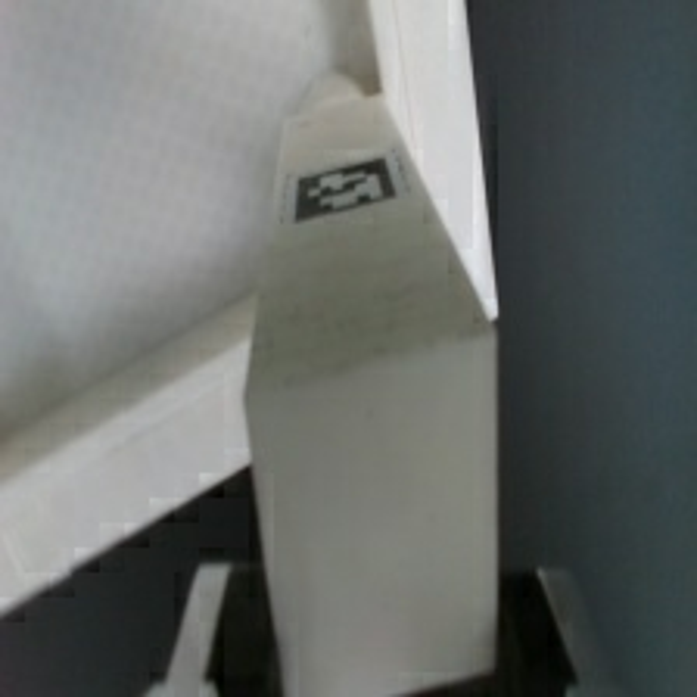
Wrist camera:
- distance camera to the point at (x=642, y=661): 27.1 cm.
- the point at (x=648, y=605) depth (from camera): 26.2 cm.
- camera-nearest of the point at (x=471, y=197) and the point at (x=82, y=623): The point at (x=471, y=197).
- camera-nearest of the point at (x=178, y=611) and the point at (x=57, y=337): The point at (x=57, y=337).
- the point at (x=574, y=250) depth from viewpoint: 20.9 cm.
